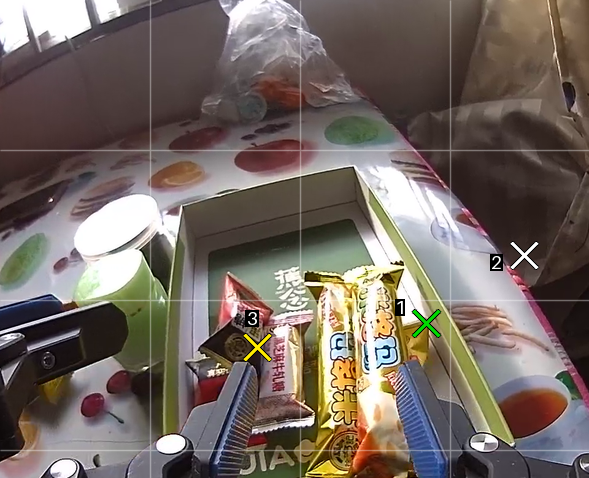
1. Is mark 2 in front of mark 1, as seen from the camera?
Nope.
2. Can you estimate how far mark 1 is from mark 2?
408 mm.
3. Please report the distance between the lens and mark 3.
193 mm.
